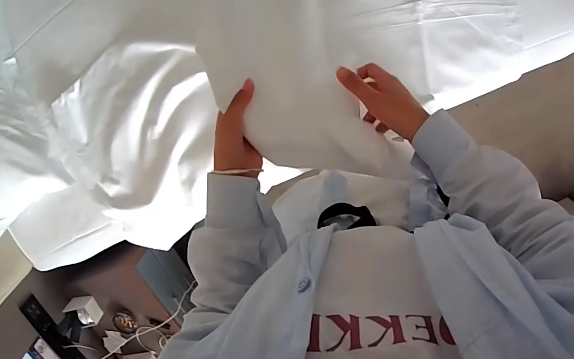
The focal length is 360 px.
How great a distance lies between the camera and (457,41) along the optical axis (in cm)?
64.1

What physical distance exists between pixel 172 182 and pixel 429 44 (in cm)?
62.9

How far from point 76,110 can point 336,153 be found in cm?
68.7

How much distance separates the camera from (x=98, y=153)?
80.6 centimetres

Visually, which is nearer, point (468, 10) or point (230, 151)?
point (230, 151)

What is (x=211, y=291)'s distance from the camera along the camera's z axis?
15.38 inches

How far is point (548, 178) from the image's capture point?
1.218m

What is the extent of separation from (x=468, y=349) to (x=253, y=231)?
0.276 meters

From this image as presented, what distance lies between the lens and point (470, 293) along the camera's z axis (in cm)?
20.4

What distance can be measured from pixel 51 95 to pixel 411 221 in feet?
2.793

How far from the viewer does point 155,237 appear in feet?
2.843

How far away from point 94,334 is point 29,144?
763mm

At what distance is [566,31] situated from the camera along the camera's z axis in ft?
1.984

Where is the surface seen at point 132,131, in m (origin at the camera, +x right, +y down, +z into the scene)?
(-0.358, -0.106, 0.777)

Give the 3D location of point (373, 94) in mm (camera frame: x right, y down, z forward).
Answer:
(99, -97, 401)

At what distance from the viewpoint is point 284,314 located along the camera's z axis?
24.8 cm

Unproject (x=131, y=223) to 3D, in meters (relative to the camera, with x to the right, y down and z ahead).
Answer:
(-0.398, 0.112, 0.862)

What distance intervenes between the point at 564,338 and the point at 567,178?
1500 mm

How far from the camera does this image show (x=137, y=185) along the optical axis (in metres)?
0.813
